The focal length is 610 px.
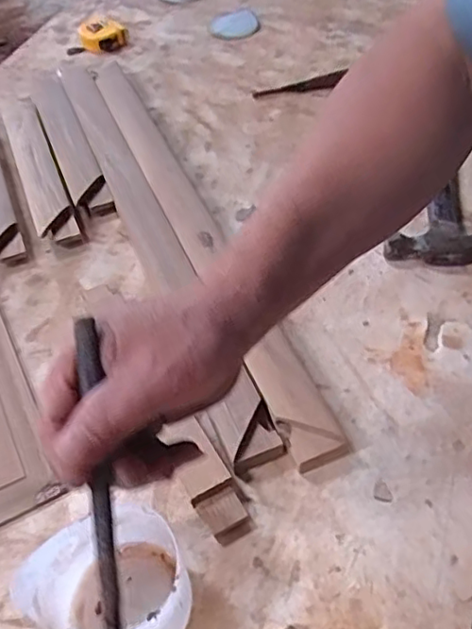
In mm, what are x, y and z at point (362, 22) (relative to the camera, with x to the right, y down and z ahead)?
(215, -497, 1043)

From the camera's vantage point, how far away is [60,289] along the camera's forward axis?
0.684 meters

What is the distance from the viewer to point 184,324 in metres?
0.290

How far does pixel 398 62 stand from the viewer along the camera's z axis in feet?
1.158

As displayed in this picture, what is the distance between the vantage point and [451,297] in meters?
0.641

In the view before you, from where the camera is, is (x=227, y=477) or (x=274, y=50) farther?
(x=274, y=50)

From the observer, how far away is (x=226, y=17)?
109.6 cm

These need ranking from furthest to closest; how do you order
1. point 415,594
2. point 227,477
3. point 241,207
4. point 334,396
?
point 241,207
point 334,396
point 227,477
point 415,594

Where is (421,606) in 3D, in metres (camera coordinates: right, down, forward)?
(0.138, 0.217, 0.446)

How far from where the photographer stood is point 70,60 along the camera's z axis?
1.026m

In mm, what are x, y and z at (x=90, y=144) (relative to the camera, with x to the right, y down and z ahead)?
(-194, -226, 821)

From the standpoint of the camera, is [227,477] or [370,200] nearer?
[370,200]

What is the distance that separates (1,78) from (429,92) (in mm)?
838

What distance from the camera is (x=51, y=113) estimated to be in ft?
2.856

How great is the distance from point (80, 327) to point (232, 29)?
0.934m

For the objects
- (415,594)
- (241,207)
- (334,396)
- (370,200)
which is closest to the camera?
(370,200)

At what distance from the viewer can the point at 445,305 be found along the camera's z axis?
2.080 ft

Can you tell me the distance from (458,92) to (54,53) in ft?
2.821

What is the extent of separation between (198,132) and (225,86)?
12.9 cm

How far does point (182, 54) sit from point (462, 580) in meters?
0.890

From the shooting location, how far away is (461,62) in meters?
0.357

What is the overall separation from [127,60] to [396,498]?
0.829 m

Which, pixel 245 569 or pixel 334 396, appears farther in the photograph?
pixel 334 396
